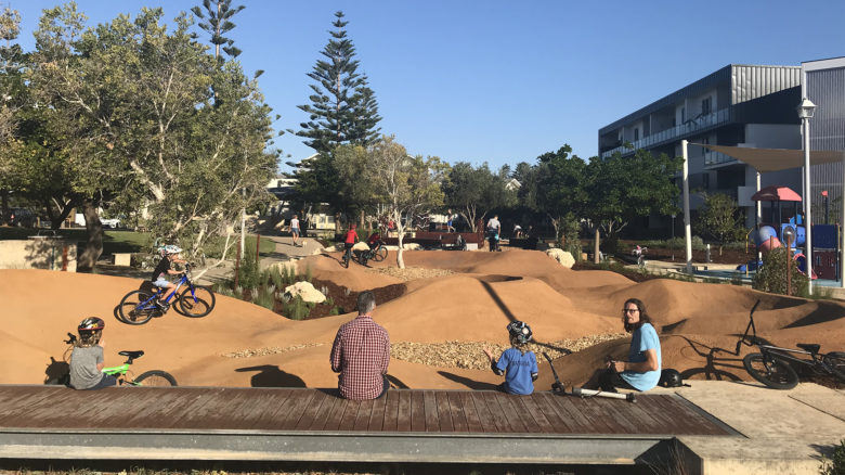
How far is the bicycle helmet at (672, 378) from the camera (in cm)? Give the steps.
Opposite edges: (658, 384), (684, 384)
Physical size: about 33.3 cm
Apparent size = 684 - 658 = 26 px
Focal length: about 550 px
Distance = focal length * physical size / apparent size = 550 * 33.3 / 26 = 704.4 cm
